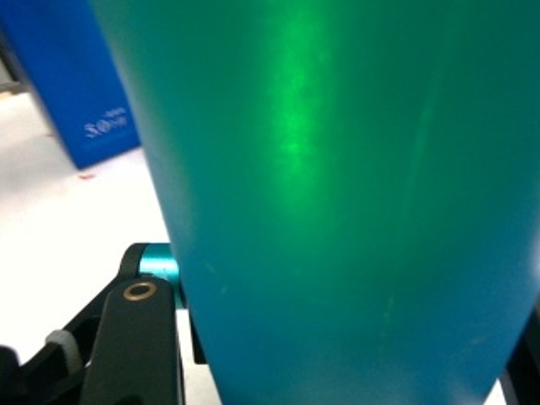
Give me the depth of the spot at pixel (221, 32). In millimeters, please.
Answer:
37 millimeters
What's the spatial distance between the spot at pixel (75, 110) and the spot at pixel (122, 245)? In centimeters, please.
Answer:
11.8 centimeters
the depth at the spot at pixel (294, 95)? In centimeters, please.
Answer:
3.8 centimeters
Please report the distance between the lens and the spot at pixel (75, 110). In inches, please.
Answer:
11.1 inches
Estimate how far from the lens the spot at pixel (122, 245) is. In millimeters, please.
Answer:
243 millimeters
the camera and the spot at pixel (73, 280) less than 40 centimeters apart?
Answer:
yes
